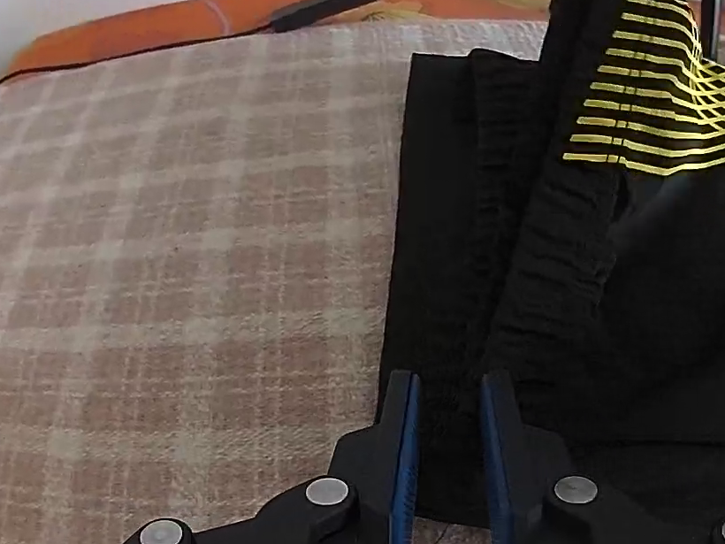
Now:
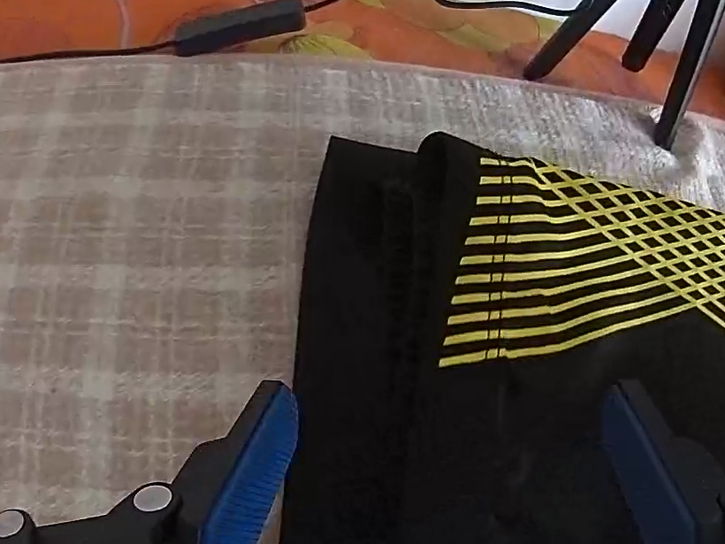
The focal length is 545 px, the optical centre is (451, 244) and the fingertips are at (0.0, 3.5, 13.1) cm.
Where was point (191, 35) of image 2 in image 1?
[284, 15]
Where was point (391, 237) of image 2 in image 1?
[485, 121]
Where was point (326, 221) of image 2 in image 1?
[421, 108]
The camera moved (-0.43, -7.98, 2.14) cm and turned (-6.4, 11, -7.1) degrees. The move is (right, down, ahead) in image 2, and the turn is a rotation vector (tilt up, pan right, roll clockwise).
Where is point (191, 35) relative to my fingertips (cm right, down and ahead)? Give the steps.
Same point in image 1: (284, 15)
Lens distortion: large, but it mostly cancels out here
With the camera's turn undone = (284, 15) rotated by (6.4, -11, 7.1) degrees = (186, -112)
Shift in y = -112 − 35 = -147 px
Pixels from centre = -112 − 244 = -356 px
Depth = (focal length × move down − pixels from centre × move ahead) / shift = (545 × (-7.98) − (-356) × 2.14) / (-147) = (-4349.1 − (-761.84)) / (-147) = -3587.26 / (-147) = 24.4 cm
Right of the camera ≈ -13.4 cm
Down from the camera ≈ -10.8 cm
From the fingertips = (right, down, depth) − fingertips = (-13.4, -10.8, 24.4) − (0.0, 3.5, 13.1) = (-13.4, -14.3, 11.3) cm
If I closed now, would that point be between the fingertips? no
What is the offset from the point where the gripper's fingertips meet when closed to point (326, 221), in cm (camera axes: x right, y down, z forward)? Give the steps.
Same point in image 1: (421, 108)
Lens distortion: small
With the camera's turn undone = (421, 108) rotated by (6.4, -11, 7.1) degrees = (333, 27)
Shift in y = 27 − 221 = -194 px
Pixels from centre = 27 − 244 = -217 px
Depth = (focal length × move down − pixels from centre × move ahead) / shift = (545 × (-7.98) − (-217) × 2.14) / (-194) = (-4349.1 − (-464.38)) / (-194) = -3884.72 / (-194) = 20.0 cm
Right of the camera = (x − centre x) × depth / focal length = (326 − 451) × 20.0 / 545 = -4.6 cm
Down from the camera = (y − centre y) × depth / focal length = (221 − 244) × 20.0 / 545 = -0.8 cm
From the fingertips = (right, down, depth) − fingertips = (-4.6, -0.8, 20.0) − (0.0, 3.5, 13.1) = (-4.6, -4.3, 6.9) cm
If I closed now, would that point be between the fingertips? no
